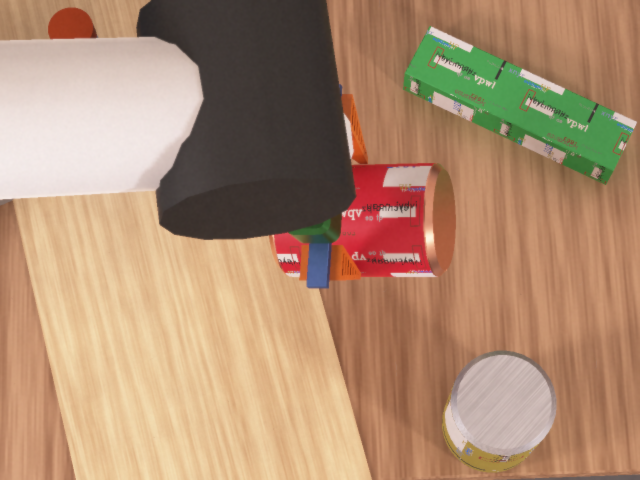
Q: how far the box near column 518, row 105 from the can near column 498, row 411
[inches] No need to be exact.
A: 10 inches
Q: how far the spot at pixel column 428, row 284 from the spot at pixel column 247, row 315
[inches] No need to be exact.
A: 6 inches
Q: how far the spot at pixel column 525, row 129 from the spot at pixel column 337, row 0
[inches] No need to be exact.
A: 8 inches
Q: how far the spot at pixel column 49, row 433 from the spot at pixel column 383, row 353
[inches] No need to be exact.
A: 10 inches
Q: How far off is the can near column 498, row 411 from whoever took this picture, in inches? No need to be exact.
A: 42 inches
